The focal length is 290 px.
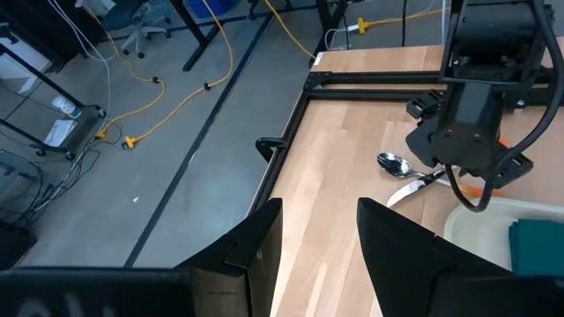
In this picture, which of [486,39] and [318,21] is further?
[318,21]

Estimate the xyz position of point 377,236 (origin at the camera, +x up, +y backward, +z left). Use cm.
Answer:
(-2.1, -8.0, -2.6)

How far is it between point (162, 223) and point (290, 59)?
1.649 m

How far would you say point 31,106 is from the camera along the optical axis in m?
3.186

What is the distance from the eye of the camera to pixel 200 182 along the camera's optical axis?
2013 millimetres

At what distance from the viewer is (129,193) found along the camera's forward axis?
2.221 meters

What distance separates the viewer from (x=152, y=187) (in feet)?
7.095

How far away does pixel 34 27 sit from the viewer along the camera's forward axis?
382.4 centimetres

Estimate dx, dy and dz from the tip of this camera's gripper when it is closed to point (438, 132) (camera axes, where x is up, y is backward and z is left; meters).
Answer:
(0.050, -0.196, -0.155)

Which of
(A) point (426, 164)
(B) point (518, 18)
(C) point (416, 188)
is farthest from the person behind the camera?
(C) point (416, 188)

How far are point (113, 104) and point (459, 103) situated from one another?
3596 millimetres

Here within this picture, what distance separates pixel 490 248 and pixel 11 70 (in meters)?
4.574

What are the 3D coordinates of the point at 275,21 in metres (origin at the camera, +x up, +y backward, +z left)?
(1.437, -2.914, 0.095)

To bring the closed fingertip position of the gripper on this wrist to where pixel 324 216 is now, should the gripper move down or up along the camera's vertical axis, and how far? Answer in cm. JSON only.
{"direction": "down", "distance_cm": 8.4}

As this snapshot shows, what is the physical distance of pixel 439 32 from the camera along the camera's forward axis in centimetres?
196.6

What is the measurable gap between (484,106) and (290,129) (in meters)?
0.439

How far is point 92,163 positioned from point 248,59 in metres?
1.770

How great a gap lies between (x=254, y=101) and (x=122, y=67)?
2353 millimetres

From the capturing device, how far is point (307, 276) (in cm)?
48.5

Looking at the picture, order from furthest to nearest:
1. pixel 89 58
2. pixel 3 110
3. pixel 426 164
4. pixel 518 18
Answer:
pixel 89 58, pixel 3 110, pixel 426 164, pixel 518 18

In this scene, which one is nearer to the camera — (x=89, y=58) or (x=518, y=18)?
(x=518, y=18)

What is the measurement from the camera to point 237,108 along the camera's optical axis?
2.330 metres

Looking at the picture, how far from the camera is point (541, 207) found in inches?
15.71

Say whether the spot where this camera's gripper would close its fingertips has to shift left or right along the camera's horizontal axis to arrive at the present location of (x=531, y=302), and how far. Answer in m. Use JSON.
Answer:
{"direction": "right", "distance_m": 0.021}

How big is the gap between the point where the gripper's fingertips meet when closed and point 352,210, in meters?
0.436

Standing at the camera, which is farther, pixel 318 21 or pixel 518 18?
pixel 318 21

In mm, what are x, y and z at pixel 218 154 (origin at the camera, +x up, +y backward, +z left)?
(51, -2104, 484)
